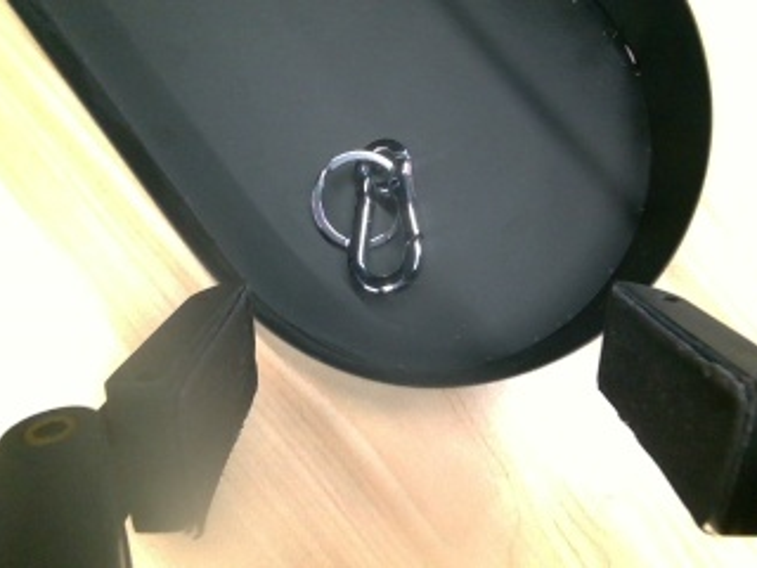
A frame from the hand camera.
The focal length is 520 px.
The shiny metal clasp at (384, 181): how wide (cm)? Use a full sentence.
To grasp the shiny metal clasp at (384, 181), the gripper must open about 3.2cm.

If you measured the shiny metal clasp at (384, 181) with a tape, what would you get along its longest side (cm)? Use a full sentence.
The real-world length of the shiny metal clasp at (384, 181) comes to approximately 4.6cm.

